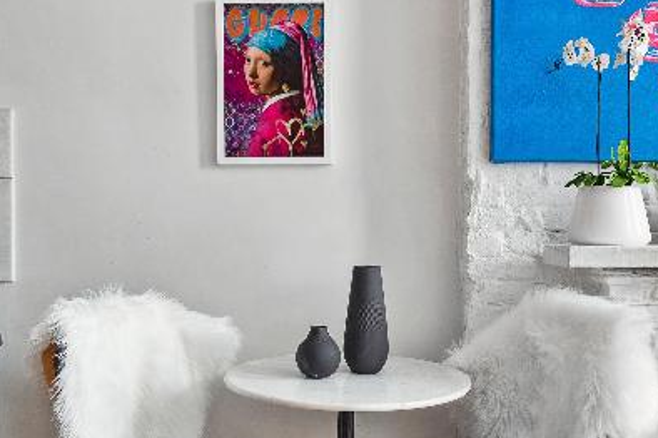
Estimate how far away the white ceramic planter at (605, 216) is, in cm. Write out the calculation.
Edges: (570, 224), (649, 224)
Real span ≈ 21.5 cm
Span in the image = 649 − 570 = 79 px
Focal length ≈ 820 px
Depth = focal length × real span ÷ span in the image = 820 × 21.5 ÷ 79 = 223.2 cm
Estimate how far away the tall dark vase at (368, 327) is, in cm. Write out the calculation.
Edges: (366, 265), (365, 375)
Real span ≈ 28.4 cm
Span in the image = √((366 − 365)² + (375 − 265)²) = 110 px
Depth = focal length × real span ÷ span in the image = 820 × 28.4 ÷ 110 = 211.7 cm
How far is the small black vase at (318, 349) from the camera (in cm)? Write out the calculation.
Edges: (318, 324), (318, 380)
Real span ≈ 13.9 cm
Span in the image = 380 − 324 = 56 px
Depth = focal length × real span ÷ span in the image = 820 × 13.9 ÷ 56 = 203.5 cm
